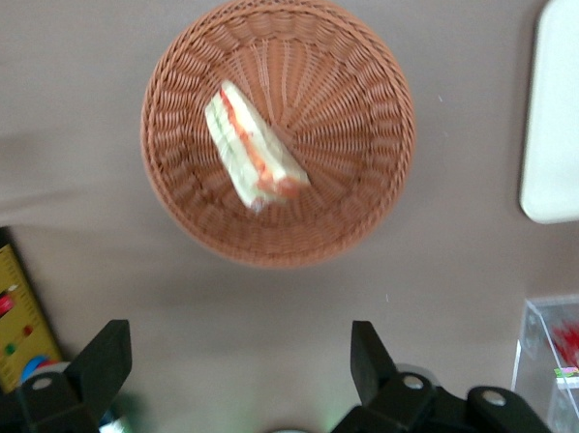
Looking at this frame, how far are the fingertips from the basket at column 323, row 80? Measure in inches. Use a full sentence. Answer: The distance separating the basket at column 323, row 80 from the fingertips is 13.0 inches.
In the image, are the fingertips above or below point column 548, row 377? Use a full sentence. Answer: In the image, the fingertips are above point column 548, row 377.
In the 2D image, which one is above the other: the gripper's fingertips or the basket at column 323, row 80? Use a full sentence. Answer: In the 2D image, the basket at column 323, row 80 is above the gripper's fingertips.
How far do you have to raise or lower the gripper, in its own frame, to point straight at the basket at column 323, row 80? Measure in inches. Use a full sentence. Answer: The TCP, moving up or down in the gripper's own frame to center on the basket at column 323, row 80, needs to go 5.8 inches up.
